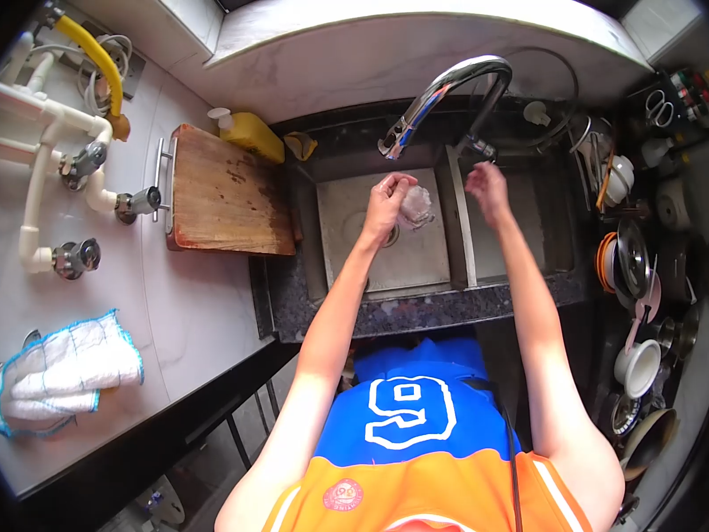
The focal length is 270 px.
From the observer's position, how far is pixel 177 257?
392mm

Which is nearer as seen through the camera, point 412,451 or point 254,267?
point 412,451

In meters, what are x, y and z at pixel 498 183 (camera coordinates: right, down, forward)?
(0.269, -0.157, 0.446)

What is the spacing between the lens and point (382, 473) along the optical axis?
0.21 meters

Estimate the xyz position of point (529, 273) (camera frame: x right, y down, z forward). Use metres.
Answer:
(0.290, 0.011, 0.386)

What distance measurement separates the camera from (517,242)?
0.41m

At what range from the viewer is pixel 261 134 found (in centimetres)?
55.6

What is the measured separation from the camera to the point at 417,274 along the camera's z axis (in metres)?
0.86

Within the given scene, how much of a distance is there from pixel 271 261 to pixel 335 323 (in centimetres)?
35.8

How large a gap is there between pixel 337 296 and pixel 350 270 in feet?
0.15

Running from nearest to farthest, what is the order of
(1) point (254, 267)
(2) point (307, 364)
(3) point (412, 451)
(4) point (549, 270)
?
(3) point (412, 451)
(2) point (307, 364)
(1) point (254, 267)
(4) point (549, 270)

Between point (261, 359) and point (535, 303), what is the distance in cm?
63.9

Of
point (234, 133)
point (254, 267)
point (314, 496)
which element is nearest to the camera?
point (314, 496)

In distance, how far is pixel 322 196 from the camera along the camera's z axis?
903mm

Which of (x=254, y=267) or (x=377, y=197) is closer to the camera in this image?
(x=377, y=197)

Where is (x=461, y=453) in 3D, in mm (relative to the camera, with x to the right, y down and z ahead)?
(110, 197, 221)

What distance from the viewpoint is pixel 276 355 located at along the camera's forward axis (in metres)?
0.73

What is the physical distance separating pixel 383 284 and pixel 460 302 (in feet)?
0.96

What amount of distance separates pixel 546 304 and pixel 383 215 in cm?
30.2

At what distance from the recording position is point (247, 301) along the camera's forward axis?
61.9cm

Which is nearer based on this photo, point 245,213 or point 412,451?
point 412,451

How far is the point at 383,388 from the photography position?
39.3cm

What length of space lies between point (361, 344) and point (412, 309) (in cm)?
30.8
